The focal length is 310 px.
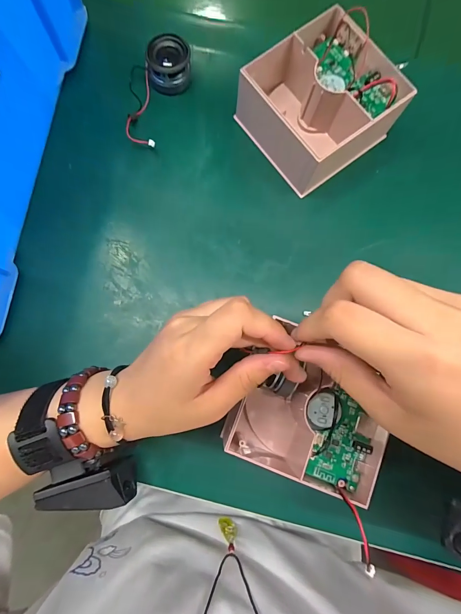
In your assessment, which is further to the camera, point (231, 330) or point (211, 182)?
point (211, 182)

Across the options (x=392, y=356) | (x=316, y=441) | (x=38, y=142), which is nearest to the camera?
(x=392, y=356)

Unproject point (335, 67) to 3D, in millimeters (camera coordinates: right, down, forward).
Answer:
(87, -200, 275)

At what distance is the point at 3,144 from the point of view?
230 millimetres

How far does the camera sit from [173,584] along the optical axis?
21.4 cm

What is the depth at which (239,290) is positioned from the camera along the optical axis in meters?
0.268

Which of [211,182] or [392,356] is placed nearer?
[392,356]

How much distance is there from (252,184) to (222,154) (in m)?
0.041

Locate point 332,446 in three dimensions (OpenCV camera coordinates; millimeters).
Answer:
(73, 101, 219)

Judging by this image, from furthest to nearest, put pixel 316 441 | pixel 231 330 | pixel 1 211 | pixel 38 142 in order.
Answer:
pixel 38 142
pixel 1 211
pixel 316 441
pixel 231 330

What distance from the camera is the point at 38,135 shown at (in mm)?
267

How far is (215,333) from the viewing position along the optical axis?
0.496 ft

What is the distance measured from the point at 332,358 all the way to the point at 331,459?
0.328ft

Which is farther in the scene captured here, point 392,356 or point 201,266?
point 201,266

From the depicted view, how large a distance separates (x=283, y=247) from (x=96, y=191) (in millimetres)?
178

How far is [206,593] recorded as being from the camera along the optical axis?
21.3 cm

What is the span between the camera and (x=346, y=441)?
0.722 ft

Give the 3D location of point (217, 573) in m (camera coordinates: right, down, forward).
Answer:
(-0.011, 0.216, 0.235)

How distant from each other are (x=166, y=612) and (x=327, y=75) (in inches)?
16.68

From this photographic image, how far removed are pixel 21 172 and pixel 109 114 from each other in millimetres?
97

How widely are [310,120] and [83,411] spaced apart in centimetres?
29.5

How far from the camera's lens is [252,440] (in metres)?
0.241

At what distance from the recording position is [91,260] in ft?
0.912
